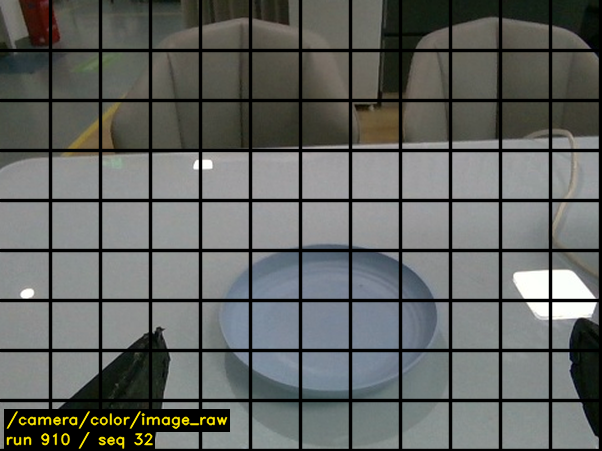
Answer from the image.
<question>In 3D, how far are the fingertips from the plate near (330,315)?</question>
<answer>0.382 m</answer>
